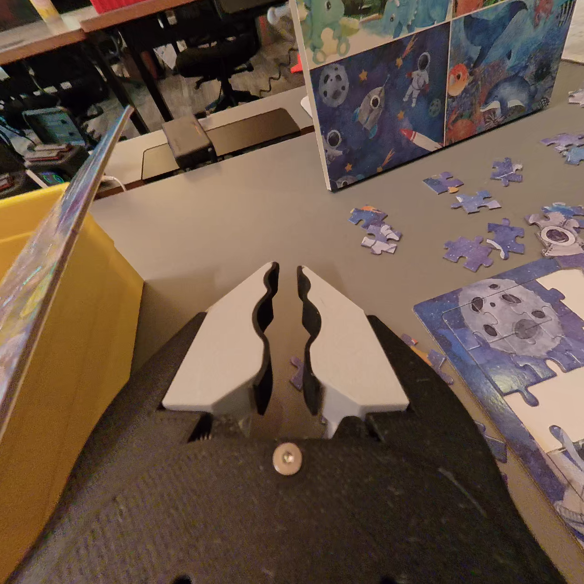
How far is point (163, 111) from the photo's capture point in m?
1.557

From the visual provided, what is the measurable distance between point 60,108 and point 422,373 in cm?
50.7

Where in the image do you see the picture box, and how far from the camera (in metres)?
[410, 95], 0.256 metres

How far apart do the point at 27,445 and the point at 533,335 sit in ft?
0.971

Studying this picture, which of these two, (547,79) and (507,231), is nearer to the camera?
(507,231)

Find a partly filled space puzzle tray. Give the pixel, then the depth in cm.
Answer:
(505,332), 17.5 cm

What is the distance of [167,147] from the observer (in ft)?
1.360

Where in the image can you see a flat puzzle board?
[47, 246]

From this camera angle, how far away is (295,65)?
7.994ft

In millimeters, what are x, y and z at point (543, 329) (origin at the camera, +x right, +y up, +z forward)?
(176, -26, 172)

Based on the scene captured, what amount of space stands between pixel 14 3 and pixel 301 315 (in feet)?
8.521

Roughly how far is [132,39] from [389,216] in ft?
5.449

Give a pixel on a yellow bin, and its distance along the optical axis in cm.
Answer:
(63, 315), 14.3 cm

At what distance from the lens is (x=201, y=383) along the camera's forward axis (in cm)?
6.9

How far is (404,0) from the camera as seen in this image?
0.711 ft

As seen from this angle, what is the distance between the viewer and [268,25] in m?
3.027

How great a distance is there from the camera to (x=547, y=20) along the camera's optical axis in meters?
0.257

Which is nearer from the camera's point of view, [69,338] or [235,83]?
[69,338]

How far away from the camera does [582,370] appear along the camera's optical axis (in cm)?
15.5

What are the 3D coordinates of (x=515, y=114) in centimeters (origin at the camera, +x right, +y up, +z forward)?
(27.4, 21.8, 30.0)

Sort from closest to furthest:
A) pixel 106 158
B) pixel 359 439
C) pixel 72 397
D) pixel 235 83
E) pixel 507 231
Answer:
pixel 359 439 < pixel 106 158 < pixel 72 397 < pixel 507 231 < pixel 235 83
